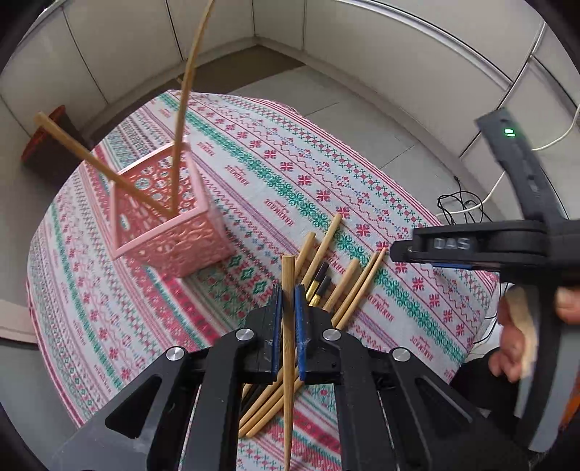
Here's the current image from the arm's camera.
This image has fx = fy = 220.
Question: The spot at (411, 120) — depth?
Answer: Somewhere near 577 millimeters.

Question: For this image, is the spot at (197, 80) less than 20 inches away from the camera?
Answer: no

